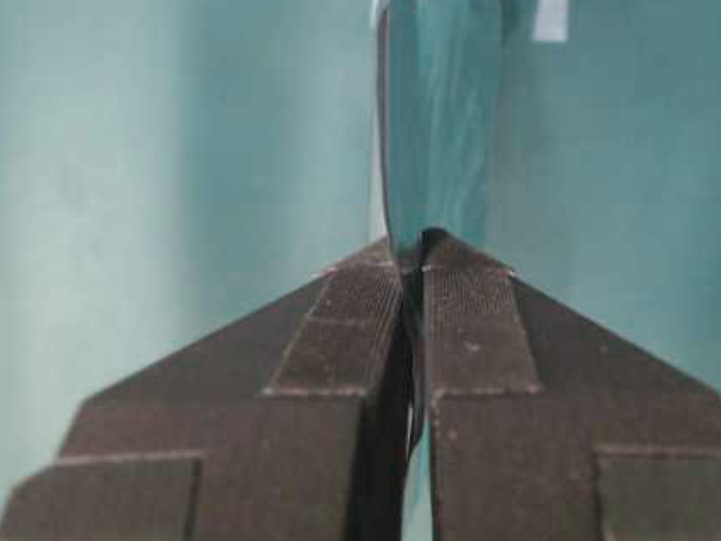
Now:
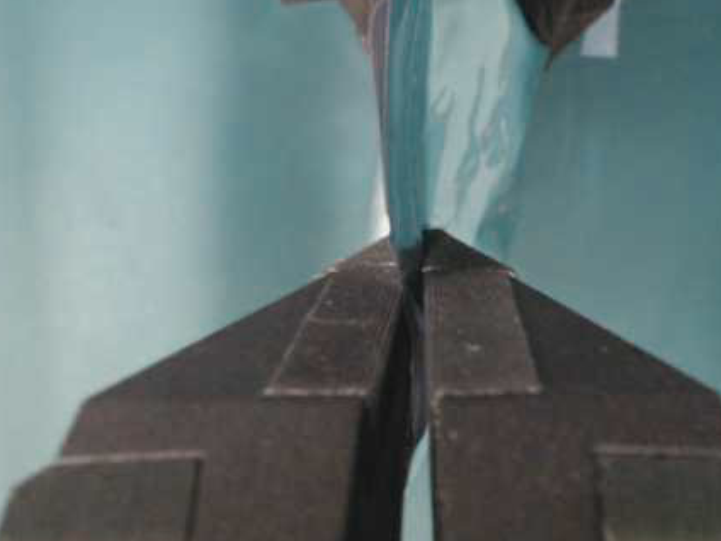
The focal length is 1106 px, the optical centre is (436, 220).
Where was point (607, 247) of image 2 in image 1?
[563, 235]
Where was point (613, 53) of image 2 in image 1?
[563, 38]
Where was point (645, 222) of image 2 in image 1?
[599, 209]
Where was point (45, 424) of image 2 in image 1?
[13, 415]
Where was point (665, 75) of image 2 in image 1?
[615, 65]
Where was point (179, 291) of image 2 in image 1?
[144, 281]
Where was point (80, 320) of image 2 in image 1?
[47, 311]
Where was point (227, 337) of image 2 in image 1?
on the gripper
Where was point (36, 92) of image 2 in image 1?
[3, 84]
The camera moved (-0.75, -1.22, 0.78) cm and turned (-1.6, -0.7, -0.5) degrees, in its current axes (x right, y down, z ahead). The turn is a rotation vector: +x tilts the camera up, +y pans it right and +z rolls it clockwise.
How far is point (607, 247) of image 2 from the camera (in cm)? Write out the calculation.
In image 1: (563, 235)
Lens distortion: small
With the camera's turn undone = (563, 235) rotated by (1.6, 0.7, 0.5) degrees = (577, 205)
Parallax in y = 205 - 247 = -42 px
Pixels from centre = 205 - 220 = -15 px
Depth = (focal length * move down - pixels from centre * move ahead) / parallax = (1106 * (-1.22) - (-15) * 0.78) / (-42) = (-1349.32 - (-11.7)) / (-42) = -1337.62 / (-42) = 31.8 cm
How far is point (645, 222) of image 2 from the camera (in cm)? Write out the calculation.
In image 1: (599, 209)
Lens distortion: small
With the camera's turn undone = (599, 209) rotated by (1.6, 0.7, 0.5) degrees = (613, 180)
Parallax in y = 180 - 222 = -42 px
Pixels from centre = 180 - 220 = -40 px
Depth = (focal length * move down - pixels from centre * move ahead) / parallax = (1106 * (-1.22) - (-40) * 0.78) / (-42) = (-1349.32 - (-31.2)) / (-42) = -1318.12 / (-42) = 31.4 cm
